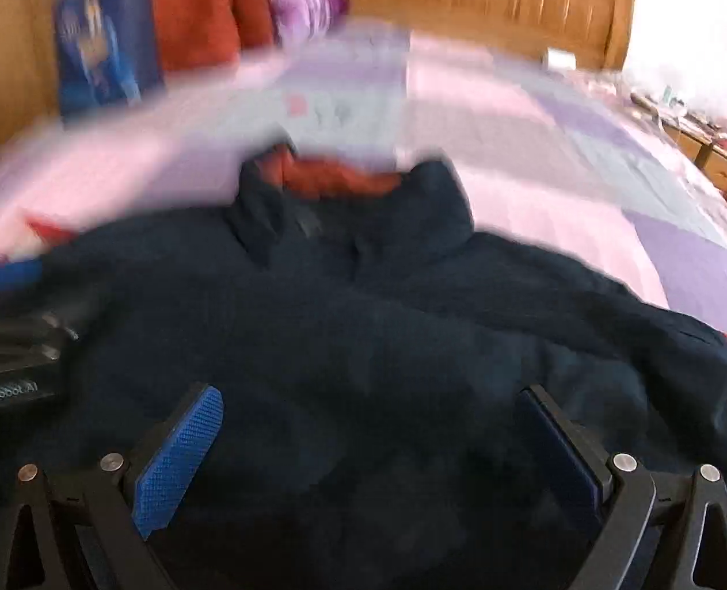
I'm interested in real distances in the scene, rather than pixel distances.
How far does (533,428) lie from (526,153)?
454 millimetres

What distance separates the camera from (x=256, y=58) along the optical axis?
717 mm

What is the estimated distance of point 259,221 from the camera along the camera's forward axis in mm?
237

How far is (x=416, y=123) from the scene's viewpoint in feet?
1.514

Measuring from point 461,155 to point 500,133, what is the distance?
13.2 cm

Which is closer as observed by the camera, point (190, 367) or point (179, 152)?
point (190, 367)

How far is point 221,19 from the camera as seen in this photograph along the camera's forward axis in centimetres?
61.0

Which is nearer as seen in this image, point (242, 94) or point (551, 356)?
point (551, 356)

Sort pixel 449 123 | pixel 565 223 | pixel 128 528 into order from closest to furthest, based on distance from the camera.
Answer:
pixel 128 528
pixel 565 223
pixel 449 123

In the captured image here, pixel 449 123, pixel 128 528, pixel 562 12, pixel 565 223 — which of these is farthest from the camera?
pixel 562 12

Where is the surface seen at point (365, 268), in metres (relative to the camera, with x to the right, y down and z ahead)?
(0.001, -0.016, 0.218)

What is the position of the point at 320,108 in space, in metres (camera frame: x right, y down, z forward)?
(-0.067, -0.282, 0.482)

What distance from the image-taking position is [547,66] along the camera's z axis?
104.4 cm

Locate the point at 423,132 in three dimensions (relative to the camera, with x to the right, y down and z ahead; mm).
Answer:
(82, -222, 442)

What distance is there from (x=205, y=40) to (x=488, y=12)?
106.8 centimetres

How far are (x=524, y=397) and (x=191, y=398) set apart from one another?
0.100 m

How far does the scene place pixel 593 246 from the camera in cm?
30.5

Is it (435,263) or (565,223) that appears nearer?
(435,263)

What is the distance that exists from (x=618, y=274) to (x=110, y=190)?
0.569 meters

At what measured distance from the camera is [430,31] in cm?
109.2

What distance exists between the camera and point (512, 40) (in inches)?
41.25

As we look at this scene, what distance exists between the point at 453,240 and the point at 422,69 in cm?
67.5

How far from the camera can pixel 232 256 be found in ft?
0.734
